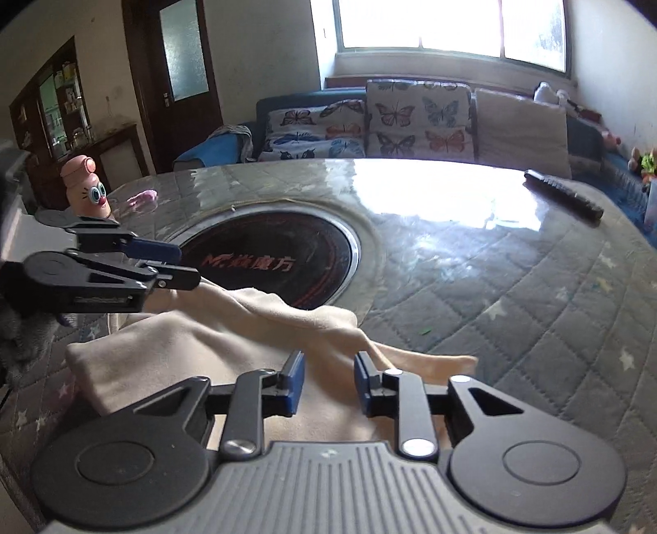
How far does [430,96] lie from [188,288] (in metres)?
1.674

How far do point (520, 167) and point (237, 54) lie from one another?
1955mm

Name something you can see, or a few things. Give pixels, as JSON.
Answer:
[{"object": "pink figurine", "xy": [86, 185]}]

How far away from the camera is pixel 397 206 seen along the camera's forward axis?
15.29 inches

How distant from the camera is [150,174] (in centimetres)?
241.4

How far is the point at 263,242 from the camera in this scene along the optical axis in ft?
1.148

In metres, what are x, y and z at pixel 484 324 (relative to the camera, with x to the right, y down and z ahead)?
(0.126, 0.033, 0.222)

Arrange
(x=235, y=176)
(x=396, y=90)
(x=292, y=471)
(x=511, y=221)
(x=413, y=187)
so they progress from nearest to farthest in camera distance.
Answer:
(x=292, y=471) → (x=511, y=221) → (x=413, y=187) → (x=235, y=176) → (x=396, y=90)

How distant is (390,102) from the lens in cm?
145.3

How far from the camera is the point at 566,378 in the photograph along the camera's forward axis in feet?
0.552

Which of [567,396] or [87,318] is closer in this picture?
[567,396]

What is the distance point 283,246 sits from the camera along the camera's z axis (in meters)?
0.339

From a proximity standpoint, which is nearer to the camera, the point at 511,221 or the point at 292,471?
the point at 292,471

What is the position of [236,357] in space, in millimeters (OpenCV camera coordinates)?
(-57, 45, 179)

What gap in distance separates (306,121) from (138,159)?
1.826 meters

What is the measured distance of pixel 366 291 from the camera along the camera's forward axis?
26.2 centimetres

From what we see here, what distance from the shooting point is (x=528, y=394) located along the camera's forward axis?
0.168m

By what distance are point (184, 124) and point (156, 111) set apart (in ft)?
1.174
